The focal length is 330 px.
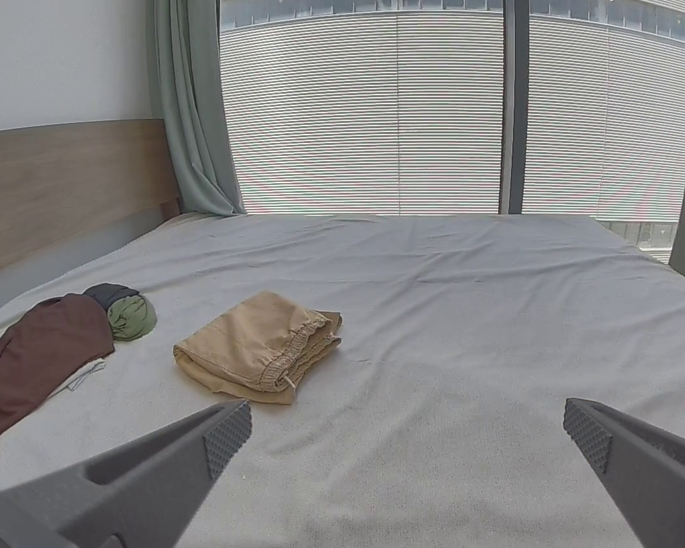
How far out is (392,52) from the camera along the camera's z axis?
1295 millimetres

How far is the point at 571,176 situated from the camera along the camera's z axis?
1249mm

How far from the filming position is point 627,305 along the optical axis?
58.2 centimetres

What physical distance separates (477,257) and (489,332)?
0.39m

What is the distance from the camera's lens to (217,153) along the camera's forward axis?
1.49m

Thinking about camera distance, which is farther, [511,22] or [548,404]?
[511,22]

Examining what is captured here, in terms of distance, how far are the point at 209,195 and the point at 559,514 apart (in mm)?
1640

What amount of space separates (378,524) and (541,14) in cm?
172.3

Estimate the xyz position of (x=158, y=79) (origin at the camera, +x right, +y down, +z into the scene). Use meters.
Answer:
(-0.883, -0.853, 1.328)

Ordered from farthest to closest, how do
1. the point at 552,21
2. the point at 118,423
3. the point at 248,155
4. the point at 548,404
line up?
the point at 248,155 → the point at 552,21 → the point at 118,423 → the point at 548,404

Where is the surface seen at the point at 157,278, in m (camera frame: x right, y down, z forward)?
(-0.525, 0.021, 0.916)

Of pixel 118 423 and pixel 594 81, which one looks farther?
pixel 594 81

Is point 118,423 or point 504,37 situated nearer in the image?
point 118,423

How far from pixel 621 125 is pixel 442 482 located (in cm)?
162.5

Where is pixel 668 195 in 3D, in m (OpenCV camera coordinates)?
(1.552, -0.344, 1.111)

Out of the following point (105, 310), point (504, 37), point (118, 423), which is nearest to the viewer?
point (118, 423)

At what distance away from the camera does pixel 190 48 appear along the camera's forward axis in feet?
4.19

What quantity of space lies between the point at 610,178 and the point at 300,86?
4.975 ft

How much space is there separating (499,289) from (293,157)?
116.0cm

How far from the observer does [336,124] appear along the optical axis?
1.45 metres

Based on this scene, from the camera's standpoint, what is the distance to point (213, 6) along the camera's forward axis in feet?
4.01

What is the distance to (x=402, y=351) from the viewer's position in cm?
56.9

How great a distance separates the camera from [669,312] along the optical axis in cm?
51.8
